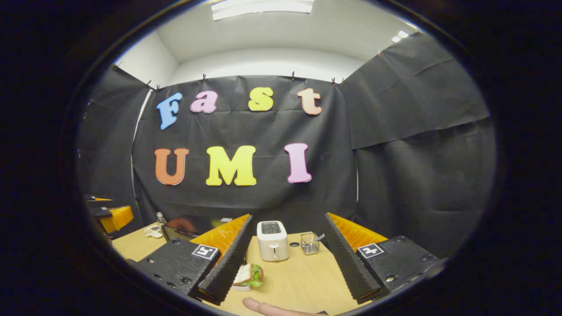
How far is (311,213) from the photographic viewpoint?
36.89 inches

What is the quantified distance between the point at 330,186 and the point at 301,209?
0.284 meters

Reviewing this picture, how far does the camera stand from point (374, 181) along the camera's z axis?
31.95 inches

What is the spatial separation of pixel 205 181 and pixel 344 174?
1.009m

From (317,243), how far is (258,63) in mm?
1752

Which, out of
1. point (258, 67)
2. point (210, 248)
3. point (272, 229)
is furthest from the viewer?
point (258, 67)

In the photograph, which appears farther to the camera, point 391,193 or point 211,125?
point 211,125

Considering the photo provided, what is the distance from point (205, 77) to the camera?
0.960m

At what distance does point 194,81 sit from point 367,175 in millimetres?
1692

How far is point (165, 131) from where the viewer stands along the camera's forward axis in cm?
78.3

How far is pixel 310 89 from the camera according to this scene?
1.072 metres

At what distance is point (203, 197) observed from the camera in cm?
83.2

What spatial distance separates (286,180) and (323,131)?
499 mm

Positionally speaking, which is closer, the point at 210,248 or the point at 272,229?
the point at 210,248

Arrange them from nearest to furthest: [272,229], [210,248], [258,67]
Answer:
[210,248], [272,229], [258,67]

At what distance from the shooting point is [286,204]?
923 mm

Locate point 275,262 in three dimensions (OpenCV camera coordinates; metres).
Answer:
(-0.034, 0.533, 0.495)

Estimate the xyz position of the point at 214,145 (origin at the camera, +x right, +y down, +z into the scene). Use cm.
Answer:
(-48.4, -12.6, 91.0)

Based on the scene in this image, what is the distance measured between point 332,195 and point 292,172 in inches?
14.21

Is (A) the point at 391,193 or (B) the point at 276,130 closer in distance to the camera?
(A) the point at 391,193

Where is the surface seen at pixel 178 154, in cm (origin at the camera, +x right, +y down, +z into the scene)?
(-75.4, -5.7, 82.6)

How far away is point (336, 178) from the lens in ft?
3.247

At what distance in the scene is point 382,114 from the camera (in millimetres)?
711
